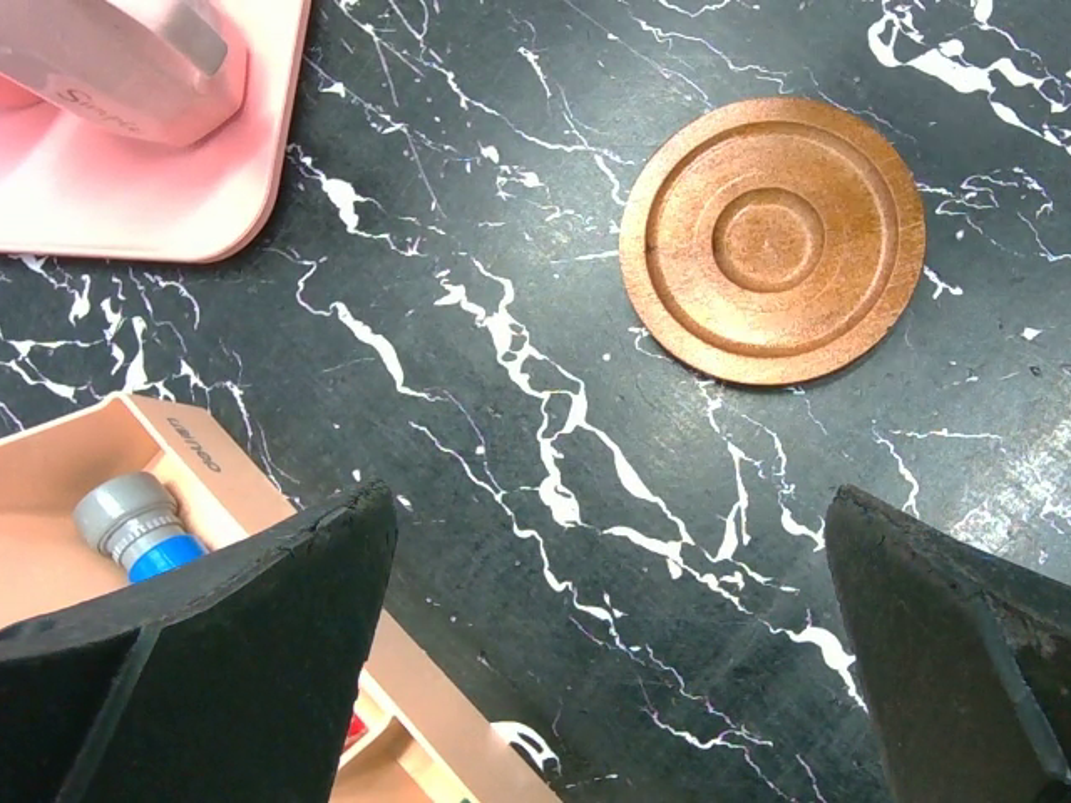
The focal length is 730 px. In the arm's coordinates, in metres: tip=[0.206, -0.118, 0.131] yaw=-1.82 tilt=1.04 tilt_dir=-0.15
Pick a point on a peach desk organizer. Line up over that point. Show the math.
Peach desk organizer: at (14, 567)
Going straight down, the gripper lands at: (667, 505)
Offset right in the image ≈ -0.220 m
Offset up in the image ≈ -0.023 m
Image right, in the arm's axes = (cos(yaw), sin(yaw)) = (cos(-1.82), sin(-1.82)) = (-0.247, -0.969)
Image up, in the arm's axes = (-sin(yaw), cos(yaw)) = (0.969, -0.247)
Move = offset right × image right + offset up × image up = -0.220 × (-0.247, -0.969) + (-0.023) × (0.969, -0.247) = (0.032, 0.219) m
Target = tip + move = (0.206, -0.118) + (0.032, 0.219) = (0.238, 0.101) m
Length of the move = √(0.032² + 0.219²) = 0.221 m
Lined up to begin with (within 0.02 m)? 0.221 ≥ 0.02, so no
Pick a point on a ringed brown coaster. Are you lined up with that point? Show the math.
Ringed brown coaster: at (772, 218)
Going straight down, the gripper lands at: (667, 505)
Offset right in the image ≈ 0.041 m
Offset up in the image ≈ 0.105 m
Image right, in the arm's axes = (cos(yaw), sin(yaw)) = (cos(-1.82), sin(-1.82)) = (-0.247, -0.969)
Image up, in the arm's axes = (-sin(yaw), cos(yaw)) = (0.969, -0.247)
Move = offset right × image right + offset up × image up = 0.041 × (-0.247, -0.969) + 0.105 × (0.969, -0.247) = (0.092, -0.066) m
Target = tip + move = (0.206, -0.118) + (0.092, -0.066) = (0.298, -0.184) m
Length of the move = √(0.092² + (-0.066)²) = 0.113 m
Lined up (within 0.02 m)? 0.113 ≥ 0.02, so no
